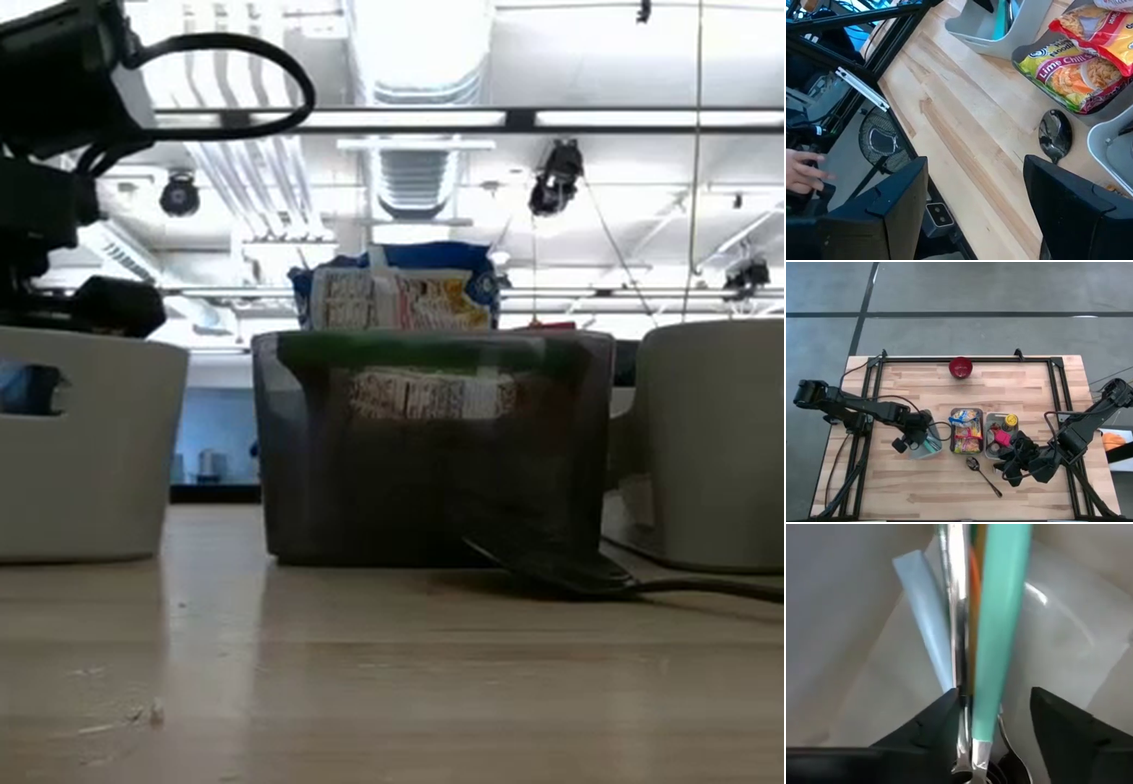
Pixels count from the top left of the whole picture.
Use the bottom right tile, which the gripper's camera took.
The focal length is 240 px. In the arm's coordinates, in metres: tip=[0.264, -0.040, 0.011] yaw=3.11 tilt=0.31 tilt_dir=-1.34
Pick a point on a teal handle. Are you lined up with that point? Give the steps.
Teal handle: pixel (995, 632)
Spot straight below the gripper: (996, 697)
Error right in the picture ~ -0.001 m
Error up in the picture ~ 0.028 m
Picture right, in the arm's axes = (cos(yaw), sin(yaw)) = (cos(3.11), sin(3.11)) = (-1.000, 0.032)
Picture up, in the arm's axes = (-sin(yaw), cos(yaw)) = (-0.032, -1.000)
Move = error right * picture right + error up * picture up = -0.001 * (-1.000, 0.032) + 0.028 * (-0.032, -1.000) = (0.000, -0.028) m
Target = tip + move = (0.264, -0.040) + (0.000, -0.028) = (0.264, -0.068) m
Distance to move = sqrt(0.000**2 + (-0.028)**2) = 0.028 m
Lined up (within 0.02 m)? 0.028 >= 0.02, so no
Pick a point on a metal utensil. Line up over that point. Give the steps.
Metal utensil: pixel (954, 610)
Spot straight below the gripper: (996, 697)
Error right in the picture ~ -0.017 m
Error up in the picture ~ 0.037 m
Picture right, in the arm's axes = (cos(yaw), sin(yaw)) = (cos(3.11), sin(3.11)) = (-1.000, 0.032)
Picture up, in the arm's axes = (-sin(yaw), cos(yaw)) = (-0.032, -1.000)
Move = error right * picture right + error up * picture up = -0.017 * (-1.000, 0.032) + 0.037 * (-0.032, -1.000) = (0.016, -0.038) m
Target = tip + move = (0.264, -0.040) + (0.016, -0.038) = (0.280, -0.078) m
Distance to move = sqrt(0.016**2 + (-0.038)**2) = 0.041 m
Lined up to begin with (within 0.02 m)? 0.041 >= 0.02, so no
